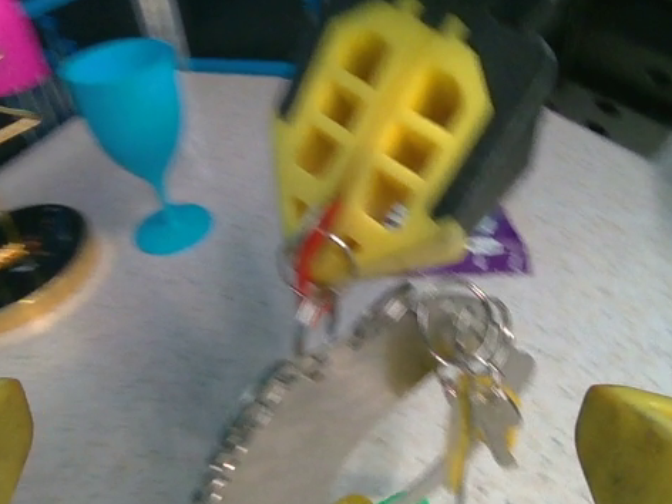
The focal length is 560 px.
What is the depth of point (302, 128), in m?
0.127
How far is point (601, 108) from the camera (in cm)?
13.7
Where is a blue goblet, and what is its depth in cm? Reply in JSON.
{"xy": [120, 81], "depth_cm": 38.1}
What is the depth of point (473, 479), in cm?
29.4
